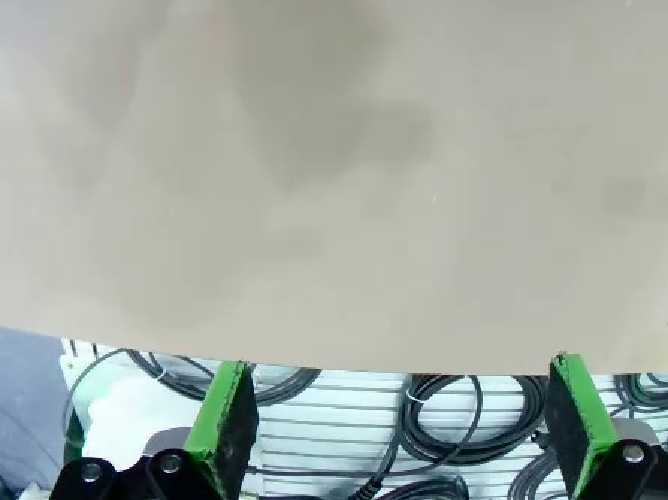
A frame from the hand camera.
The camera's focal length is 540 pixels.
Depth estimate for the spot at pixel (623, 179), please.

approx. 31.3 centimetres

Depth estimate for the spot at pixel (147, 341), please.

approx. 38.8 centimetres

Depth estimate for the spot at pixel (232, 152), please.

approx. 31.6 centimetres

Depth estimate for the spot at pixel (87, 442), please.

approx. 53.5 centimetres

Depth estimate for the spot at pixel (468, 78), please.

approx. 28.8 centimetres

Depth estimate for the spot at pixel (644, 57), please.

approx. 27.4 centimetres

